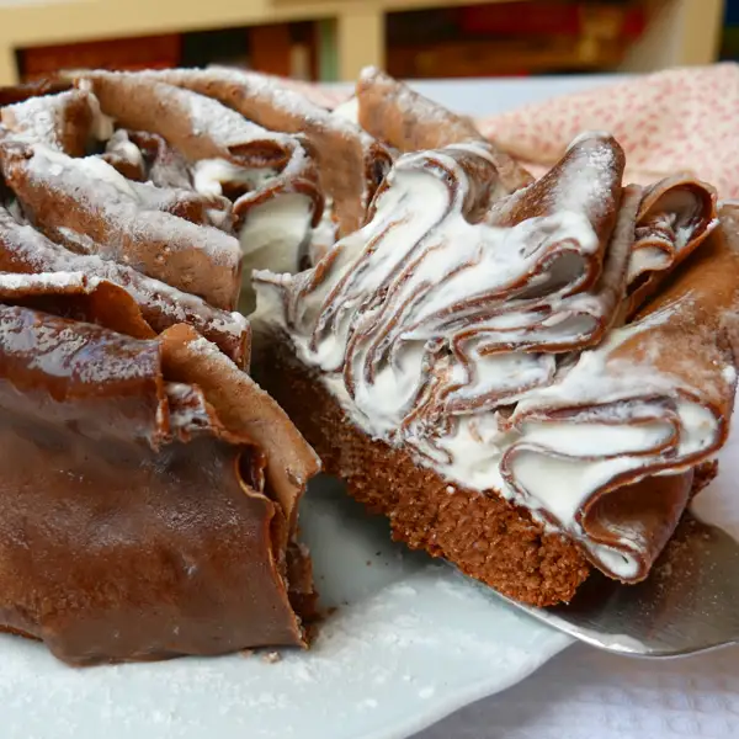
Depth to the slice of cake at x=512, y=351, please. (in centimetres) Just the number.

31.3

